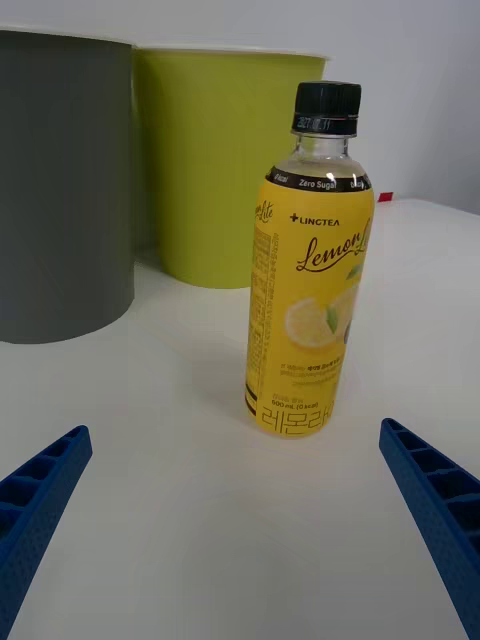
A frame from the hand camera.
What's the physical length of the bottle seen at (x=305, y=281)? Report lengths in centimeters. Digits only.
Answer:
20.3
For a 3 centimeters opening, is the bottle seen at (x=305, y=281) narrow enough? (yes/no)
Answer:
no
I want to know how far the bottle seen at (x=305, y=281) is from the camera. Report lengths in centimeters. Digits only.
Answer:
20.2
